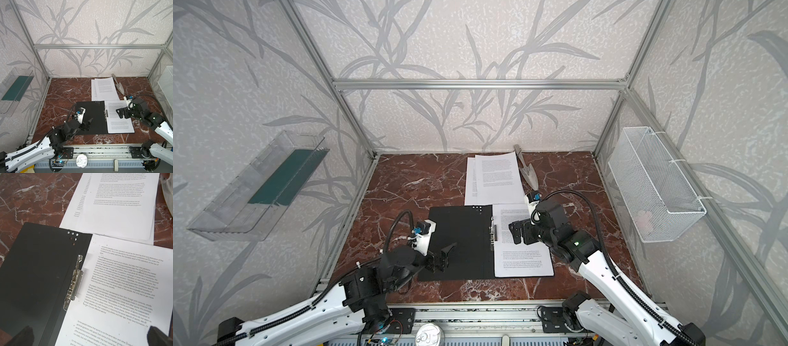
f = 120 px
Query: How far away from the viewer does the sheet located at (124, 289) sit? Answer in inches. Reply in plain English.
Result: That's 10.4 inches.
Query: My fingers vs the sheet located at (124, 289): how far apart, left to right? Answer in inches. Reply in plain English.
Result: Approximately 3.3 inches right.
